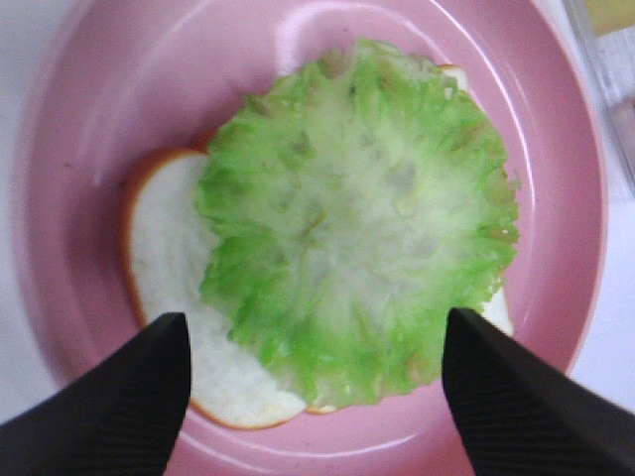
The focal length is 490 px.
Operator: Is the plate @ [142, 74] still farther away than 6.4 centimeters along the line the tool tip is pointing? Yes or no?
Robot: no
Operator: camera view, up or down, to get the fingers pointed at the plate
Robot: up
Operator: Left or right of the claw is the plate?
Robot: left
